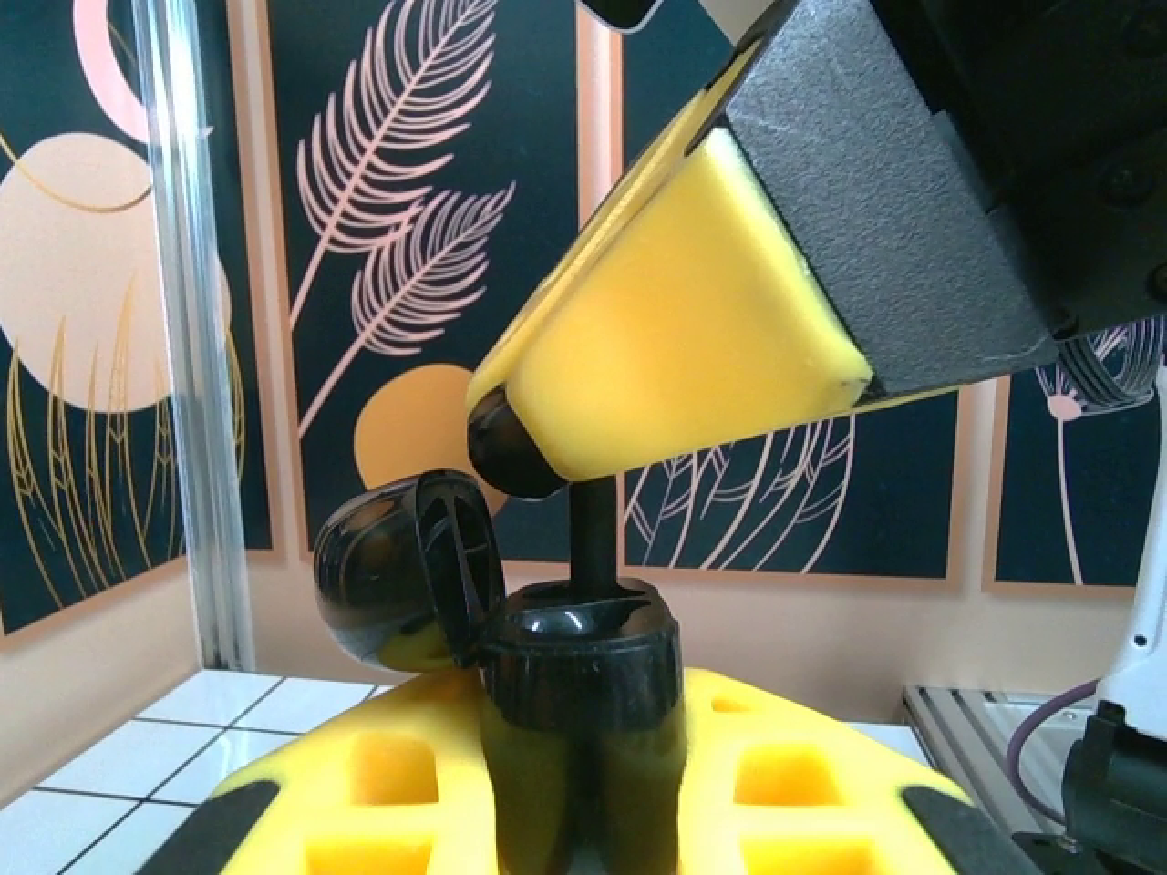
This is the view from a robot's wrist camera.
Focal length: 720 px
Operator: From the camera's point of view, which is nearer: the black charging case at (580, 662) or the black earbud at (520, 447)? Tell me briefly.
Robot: It looks like the black charging case is nearer.
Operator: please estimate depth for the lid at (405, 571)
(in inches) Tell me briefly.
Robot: Maybe 2.9 inches.
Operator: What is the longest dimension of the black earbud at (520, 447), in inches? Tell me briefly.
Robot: Around 0.6 inches, longest side.
